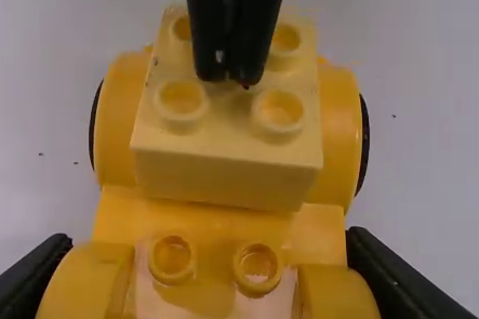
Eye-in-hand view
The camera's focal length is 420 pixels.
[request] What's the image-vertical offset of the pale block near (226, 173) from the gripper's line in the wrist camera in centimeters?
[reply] Up by 2.9 cm
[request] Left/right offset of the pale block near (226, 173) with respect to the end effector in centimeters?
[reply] Right by 0.3 cm
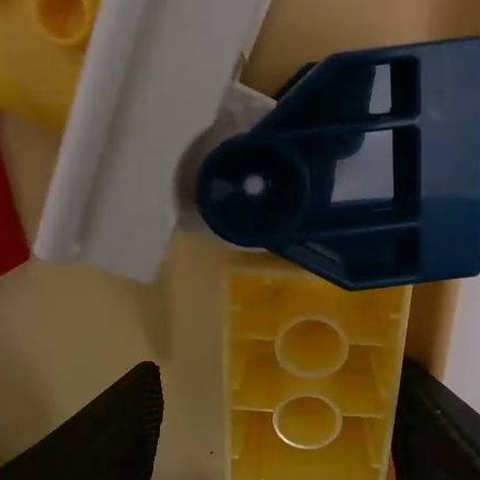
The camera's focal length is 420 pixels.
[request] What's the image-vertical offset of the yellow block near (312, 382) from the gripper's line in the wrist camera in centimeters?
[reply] Up by 1.2 cm
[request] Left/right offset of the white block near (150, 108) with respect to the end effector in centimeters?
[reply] Left by 1.5 cm
